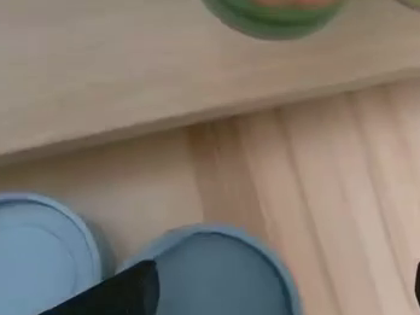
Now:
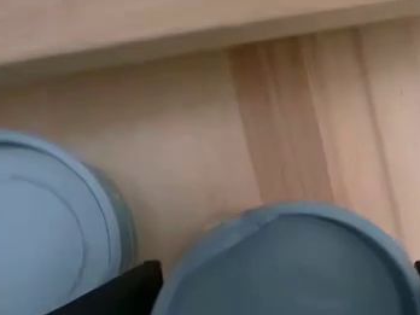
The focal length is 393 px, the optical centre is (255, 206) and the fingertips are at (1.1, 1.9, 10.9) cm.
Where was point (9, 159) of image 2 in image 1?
[22, 212]
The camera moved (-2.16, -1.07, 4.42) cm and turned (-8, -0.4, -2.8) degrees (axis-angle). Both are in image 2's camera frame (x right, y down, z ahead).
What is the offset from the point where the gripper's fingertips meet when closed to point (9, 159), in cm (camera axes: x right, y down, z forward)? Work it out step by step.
Same point in image 1: (22, 212)
Lens distortion: small
With the camera's turn undone = (22, 212) rotated by (8, 0.4, 2.8) degrees = (25, 146)
Parallax in x = 25 - 9 = 16 px
Pixels from centre = 25 - 255 = -230 px
Depth = (focal length * move right - pixels from centre * move ahead) / parallax = (393 * (-2.16) - (-230) * 4.42) / 16 = (-848.88 - (-1016.6)) / 16 = 167.72 / 16 = 10.5 cm
Right of the camera = (x - centre x) * depth / focal length = (9 - 255) * 10.5 / 393 = -6.6 cm
Down from the camera = (y - centre y) * depth / focal length = (159 - 206) * 10.5 / 393 = -1.3 cm
Offset = (right, down, depth) - fingertips = (-6.6, -1.3, 10.5) - (1.1, 1.9, 10.9) = (-7.7, -3.2, -0.4) cm
Between the fingers? no
